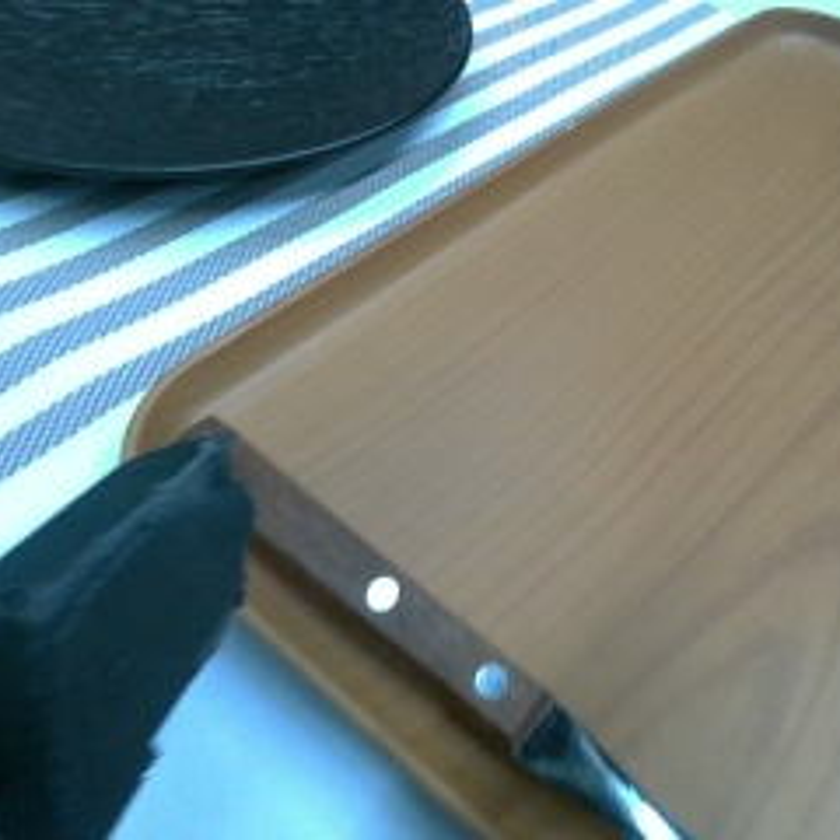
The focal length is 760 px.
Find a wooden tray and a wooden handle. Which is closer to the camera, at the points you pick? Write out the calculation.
Wooden tray: pixel (624, 393), depth ~ 20.4 cm
Wooden handle: pixel (306, 533), depth ~ 15.6 cm
Compare the depths: 15.6 < 20.4
Answer: wooden handle
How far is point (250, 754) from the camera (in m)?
0.136
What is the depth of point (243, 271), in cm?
21.9
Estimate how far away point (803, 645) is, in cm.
16.4
